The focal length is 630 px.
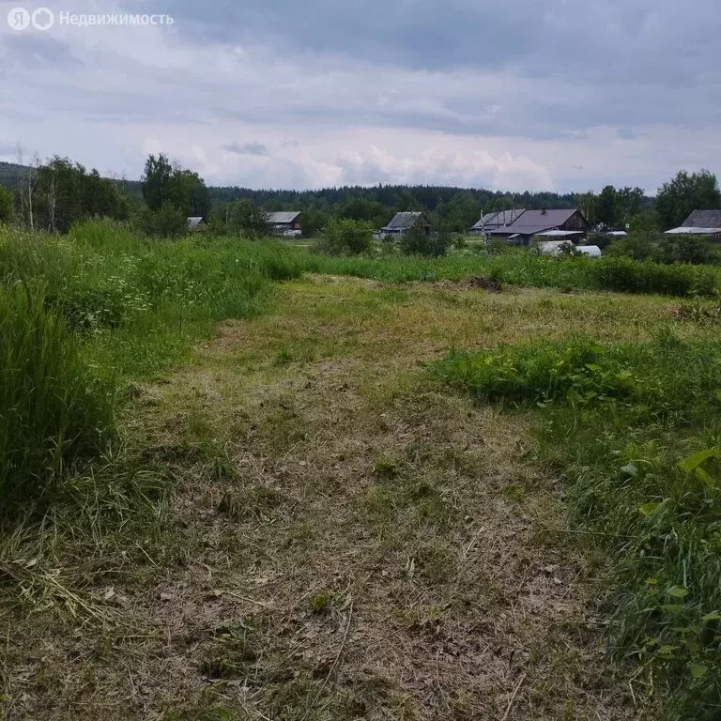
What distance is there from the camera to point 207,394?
4074 millimetres

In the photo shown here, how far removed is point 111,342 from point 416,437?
9.13ft

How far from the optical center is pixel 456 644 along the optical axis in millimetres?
2068

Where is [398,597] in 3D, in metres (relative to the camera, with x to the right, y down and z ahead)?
(0.14, 0.86, 2.27)

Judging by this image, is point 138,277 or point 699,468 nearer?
point 699,468

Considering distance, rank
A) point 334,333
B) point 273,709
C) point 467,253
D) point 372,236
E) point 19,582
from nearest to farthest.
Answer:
point 273,709, point 19,582, point 334,333, point 467,253, point 372,236

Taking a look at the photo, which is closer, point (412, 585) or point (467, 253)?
point (412, 585)

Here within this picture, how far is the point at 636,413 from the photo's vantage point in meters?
3.48

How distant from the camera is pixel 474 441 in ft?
11.4

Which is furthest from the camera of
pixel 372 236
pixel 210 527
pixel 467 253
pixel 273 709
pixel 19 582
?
pixel 372 236

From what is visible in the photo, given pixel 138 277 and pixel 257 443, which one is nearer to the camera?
pixel 257 443

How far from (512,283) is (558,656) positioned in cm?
936

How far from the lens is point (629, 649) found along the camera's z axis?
1986 millimetres

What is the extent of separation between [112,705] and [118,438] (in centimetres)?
150

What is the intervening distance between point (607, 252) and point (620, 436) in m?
15.1

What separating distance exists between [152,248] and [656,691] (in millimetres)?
8703

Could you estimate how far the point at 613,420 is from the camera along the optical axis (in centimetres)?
345

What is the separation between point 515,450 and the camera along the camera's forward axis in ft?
11.0

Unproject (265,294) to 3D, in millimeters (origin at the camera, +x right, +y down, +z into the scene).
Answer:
(-1216, -845, 8008)

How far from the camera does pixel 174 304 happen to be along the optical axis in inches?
253

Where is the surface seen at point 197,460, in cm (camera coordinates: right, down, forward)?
(-82, 50, 314)

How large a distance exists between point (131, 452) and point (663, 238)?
83.3 feet

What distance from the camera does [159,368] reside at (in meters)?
4.61
